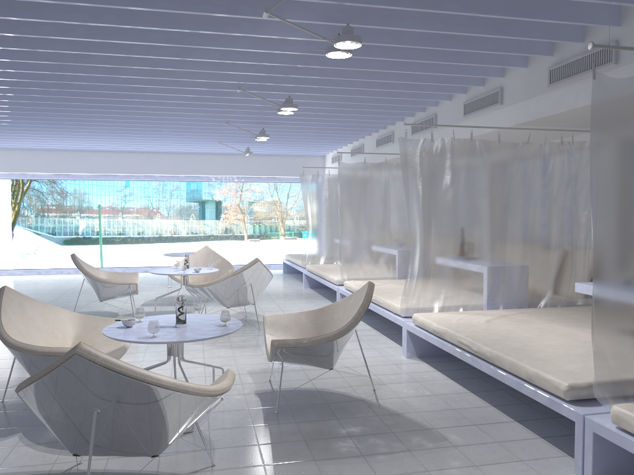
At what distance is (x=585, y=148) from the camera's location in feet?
16.4

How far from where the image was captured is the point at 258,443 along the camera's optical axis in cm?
292

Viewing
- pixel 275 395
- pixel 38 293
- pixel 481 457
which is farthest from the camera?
pixel 38 293

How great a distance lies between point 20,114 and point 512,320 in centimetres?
636

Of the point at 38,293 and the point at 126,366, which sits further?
the point at 38,293

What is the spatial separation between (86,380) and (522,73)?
13.8 feet

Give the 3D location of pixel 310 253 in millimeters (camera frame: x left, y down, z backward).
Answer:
(106, 268, -8964)

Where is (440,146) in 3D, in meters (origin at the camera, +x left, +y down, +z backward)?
(-1.05, -0.78, -4.66)

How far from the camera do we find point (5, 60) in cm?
442

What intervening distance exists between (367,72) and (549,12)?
187 cm

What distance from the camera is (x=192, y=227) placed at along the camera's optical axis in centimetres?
1303

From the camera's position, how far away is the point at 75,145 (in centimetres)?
1006

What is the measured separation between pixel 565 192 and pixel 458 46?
1.74 meters

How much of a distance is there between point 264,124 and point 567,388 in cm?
585

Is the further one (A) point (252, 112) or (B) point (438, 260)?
(A) point (252, 112)

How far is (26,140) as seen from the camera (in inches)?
377

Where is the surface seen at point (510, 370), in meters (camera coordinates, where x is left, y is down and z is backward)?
(-1.10, 0.76, -3.12)

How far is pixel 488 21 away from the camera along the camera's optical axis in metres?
3.79

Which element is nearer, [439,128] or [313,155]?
[439,128]

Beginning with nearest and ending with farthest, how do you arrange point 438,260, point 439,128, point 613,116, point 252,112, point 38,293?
point 613,116, point 438,260, point 439,128, point 252,112, point 38,293

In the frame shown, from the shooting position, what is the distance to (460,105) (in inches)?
229

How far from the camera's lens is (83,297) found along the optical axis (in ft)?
26.2

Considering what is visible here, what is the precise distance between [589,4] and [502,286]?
2.37m
